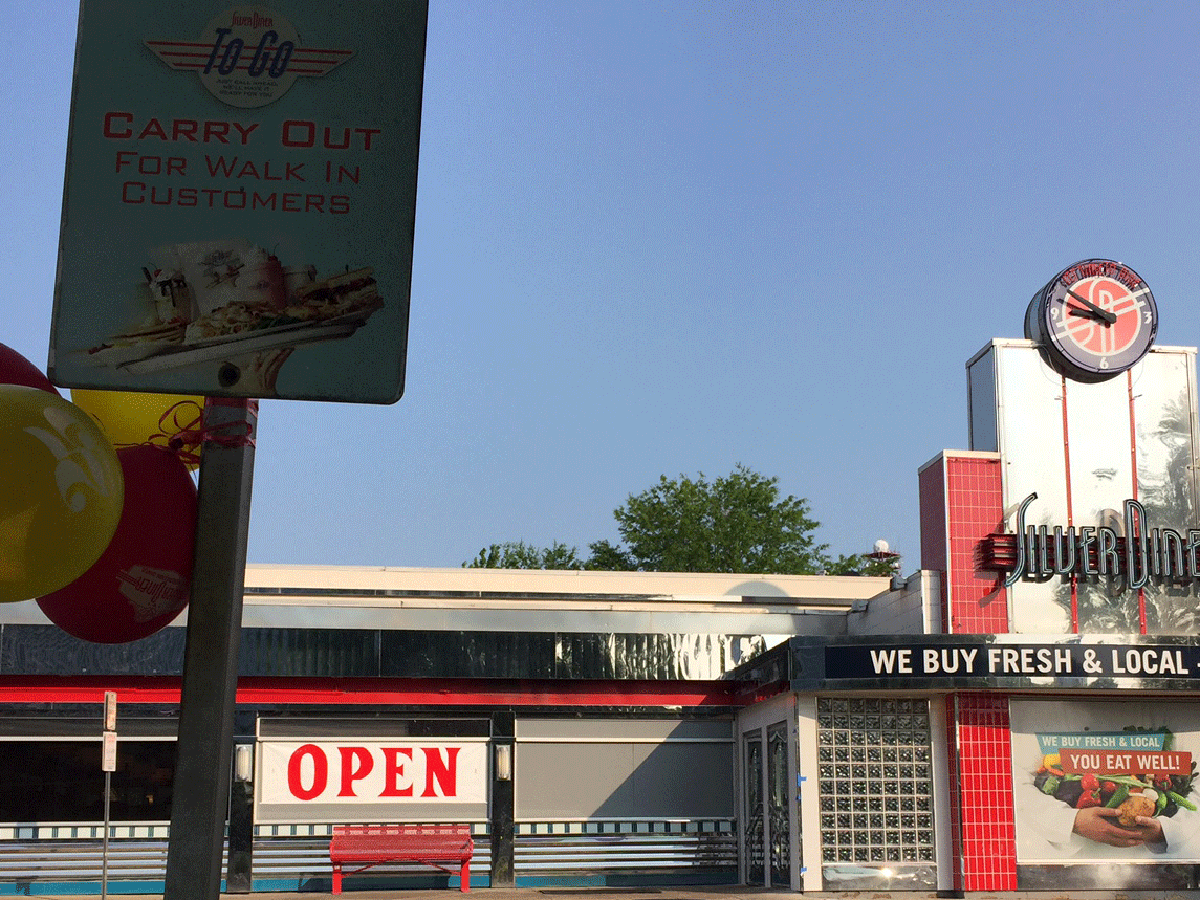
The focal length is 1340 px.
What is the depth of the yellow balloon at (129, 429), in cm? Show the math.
Opposite edges: (70, 399), (202, 417)
True span ≈ 39.6 cm
Span in the image = √((202 − 70)² + (417 − 399)²) = 133 px
Depth = focal length × true span ÷ span in the image = 1340 × 39.6 ÷ 133 = 399.0 cm
